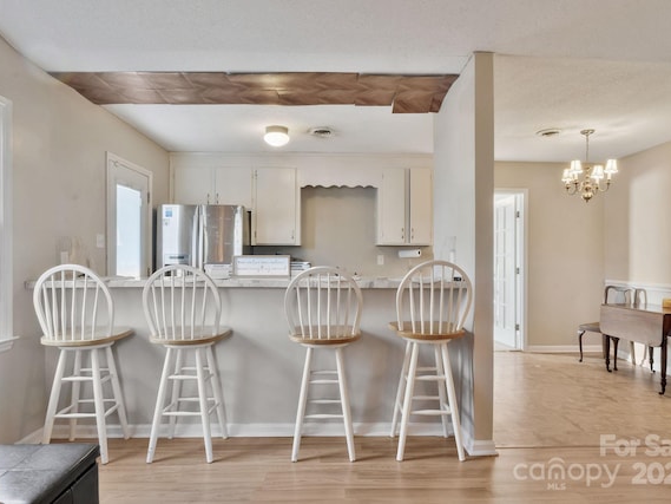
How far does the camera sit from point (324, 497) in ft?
5.86

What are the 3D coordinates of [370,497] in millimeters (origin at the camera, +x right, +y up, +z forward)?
(168, -1156, 1781)

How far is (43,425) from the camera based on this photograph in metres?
2.39

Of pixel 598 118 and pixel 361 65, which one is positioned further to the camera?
pixel 598 118

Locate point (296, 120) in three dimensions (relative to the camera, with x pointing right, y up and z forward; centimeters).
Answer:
(-35, 117, 341)

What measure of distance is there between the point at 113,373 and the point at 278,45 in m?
2.14

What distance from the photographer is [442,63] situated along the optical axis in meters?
2.32

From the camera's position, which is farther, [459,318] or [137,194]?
[137,194]

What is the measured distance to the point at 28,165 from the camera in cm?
233

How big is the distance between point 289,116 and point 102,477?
9.19 ft

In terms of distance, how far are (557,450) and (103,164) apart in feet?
12.6

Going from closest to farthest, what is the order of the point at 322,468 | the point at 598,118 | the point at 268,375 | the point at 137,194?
the point at 322,468
the point at 268,375
the point at 598,118
the point at 137,194

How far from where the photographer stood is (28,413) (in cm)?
229

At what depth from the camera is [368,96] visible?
271 cm

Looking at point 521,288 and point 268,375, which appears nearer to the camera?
point 268,375

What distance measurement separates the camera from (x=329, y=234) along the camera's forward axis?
15.5ft

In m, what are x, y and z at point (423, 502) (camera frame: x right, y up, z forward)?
(0.41, -1.16, 1.74)

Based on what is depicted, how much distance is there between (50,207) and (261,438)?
6.62 ft

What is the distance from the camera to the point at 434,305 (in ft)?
7.87

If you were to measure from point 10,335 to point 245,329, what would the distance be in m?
1.29

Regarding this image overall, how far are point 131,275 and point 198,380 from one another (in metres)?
2.15

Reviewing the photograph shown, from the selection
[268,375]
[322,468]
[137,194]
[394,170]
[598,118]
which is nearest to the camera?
[322,468]

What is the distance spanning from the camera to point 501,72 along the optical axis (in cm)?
243
